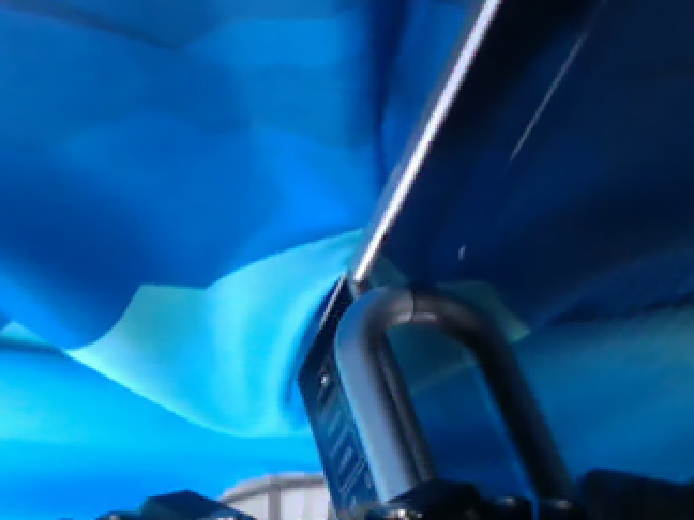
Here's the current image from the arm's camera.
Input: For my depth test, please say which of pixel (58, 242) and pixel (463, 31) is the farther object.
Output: That would be pixel (58, 242).
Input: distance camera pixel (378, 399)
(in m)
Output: I'd estimate 0.290 metres.
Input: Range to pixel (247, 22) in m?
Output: It's 0.303 metres away.
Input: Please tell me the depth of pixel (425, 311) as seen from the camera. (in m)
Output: Roughly 0.320 metres.
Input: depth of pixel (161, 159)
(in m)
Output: Maybe 0.342 metres.
